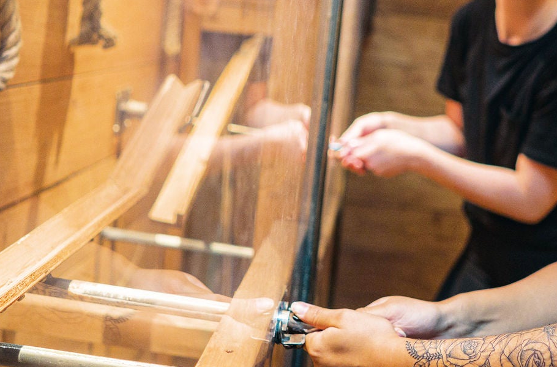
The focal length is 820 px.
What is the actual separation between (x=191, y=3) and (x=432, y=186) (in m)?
1.97

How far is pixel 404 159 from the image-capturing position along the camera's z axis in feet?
3.78

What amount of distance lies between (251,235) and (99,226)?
0.43 feet

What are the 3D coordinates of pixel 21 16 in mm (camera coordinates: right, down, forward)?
(-350, -231, 1147)

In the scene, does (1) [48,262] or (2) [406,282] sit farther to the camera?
(2) [406,282]

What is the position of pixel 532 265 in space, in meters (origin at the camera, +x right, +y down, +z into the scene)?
(0.43, 0.14, 1.36)

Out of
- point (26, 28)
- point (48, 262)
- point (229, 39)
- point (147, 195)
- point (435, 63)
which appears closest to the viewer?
point (48, 262)

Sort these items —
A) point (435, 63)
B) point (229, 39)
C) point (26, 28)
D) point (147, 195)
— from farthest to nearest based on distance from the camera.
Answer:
point (435, 63) > point (26, 28) > point (147, 195) > point (229, 39)

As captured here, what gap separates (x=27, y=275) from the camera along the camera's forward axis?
1.87 feet

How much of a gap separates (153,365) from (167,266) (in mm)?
178

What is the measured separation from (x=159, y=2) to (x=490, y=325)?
2.01ft

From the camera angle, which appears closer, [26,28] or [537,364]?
[537,364]

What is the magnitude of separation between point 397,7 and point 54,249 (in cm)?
222

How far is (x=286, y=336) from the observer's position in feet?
2.51

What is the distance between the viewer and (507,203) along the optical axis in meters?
1.25

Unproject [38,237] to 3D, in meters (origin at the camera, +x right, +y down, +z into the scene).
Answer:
(-0.18, 0.04, 0.67)

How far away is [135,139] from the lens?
1.02 m

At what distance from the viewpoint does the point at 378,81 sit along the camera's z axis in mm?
2711

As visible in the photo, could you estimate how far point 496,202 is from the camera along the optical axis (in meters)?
1.24

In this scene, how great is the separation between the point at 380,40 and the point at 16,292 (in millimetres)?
2280

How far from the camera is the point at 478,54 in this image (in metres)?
1.47

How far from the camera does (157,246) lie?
2.76 feet

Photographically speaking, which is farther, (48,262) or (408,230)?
(408,230)
